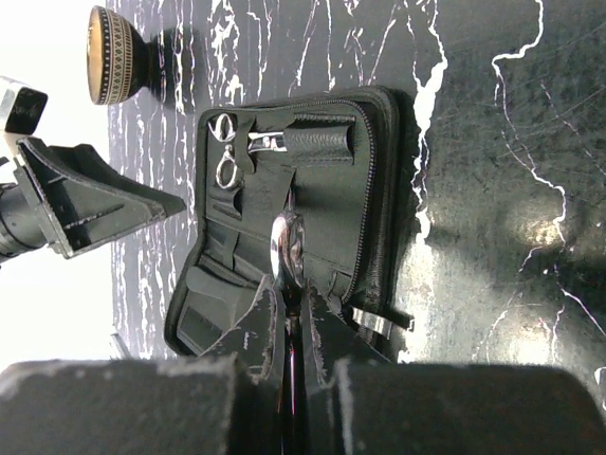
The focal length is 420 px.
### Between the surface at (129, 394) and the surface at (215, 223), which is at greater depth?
The surface at (215, 223).

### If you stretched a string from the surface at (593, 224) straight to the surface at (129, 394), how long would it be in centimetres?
14.2 cm.

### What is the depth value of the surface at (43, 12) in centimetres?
70.3 cm.

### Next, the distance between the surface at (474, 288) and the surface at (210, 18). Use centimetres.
31.6 cm.

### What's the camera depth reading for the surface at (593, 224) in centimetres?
12.8 cm.

